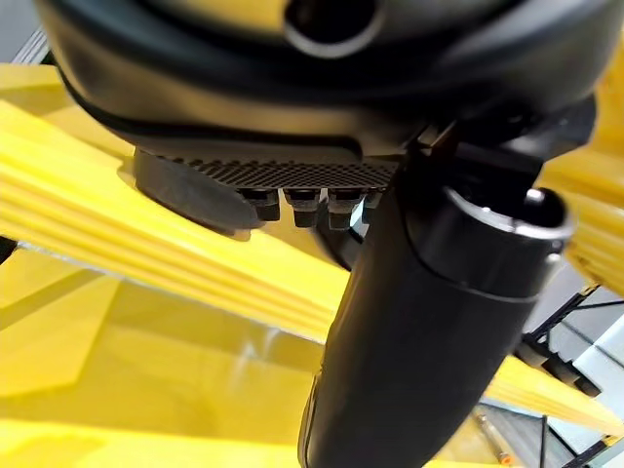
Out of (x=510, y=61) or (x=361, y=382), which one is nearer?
(x=510, y=61)

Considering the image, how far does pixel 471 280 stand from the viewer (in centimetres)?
6.2

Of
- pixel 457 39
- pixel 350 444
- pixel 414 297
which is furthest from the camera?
pixel 350 444

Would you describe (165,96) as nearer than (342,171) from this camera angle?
Yes

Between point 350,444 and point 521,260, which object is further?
point 350,444

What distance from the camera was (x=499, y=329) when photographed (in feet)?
0.220

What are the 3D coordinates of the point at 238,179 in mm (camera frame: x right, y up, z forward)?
(-26, 21, 89)

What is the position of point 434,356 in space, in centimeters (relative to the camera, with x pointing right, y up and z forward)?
(2.7, -2.6, 7.3)

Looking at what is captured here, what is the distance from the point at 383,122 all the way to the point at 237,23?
0.027 meters

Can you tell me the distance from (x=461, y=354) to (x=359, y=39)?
0.223 feet

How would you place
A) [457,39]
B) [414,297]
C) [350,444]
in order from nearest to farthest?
1. [457,39]
2. [414,297]
3. [350,444]

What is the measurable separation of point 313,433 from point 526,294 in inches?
3.35

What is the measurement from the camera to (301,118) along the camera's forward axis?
52 mm

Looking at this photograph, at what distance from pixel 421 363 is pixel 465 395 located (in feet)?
0.051

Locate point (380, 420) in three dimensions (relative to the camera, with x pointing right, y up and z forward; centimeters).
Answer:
(1.6, -4.9, 8.6)

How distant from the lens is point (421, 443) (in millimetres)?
87

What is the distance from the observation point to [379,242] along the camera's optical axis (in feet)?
0.239

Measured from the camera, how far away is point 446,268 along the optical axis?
0.207 ft

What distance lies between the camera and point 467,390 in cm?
7.6

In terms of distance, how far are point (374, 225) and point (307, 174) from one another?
23 mm

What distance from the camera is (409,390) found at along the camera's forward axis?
79 millimetres

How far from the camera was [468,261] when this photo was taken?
2.39 inches
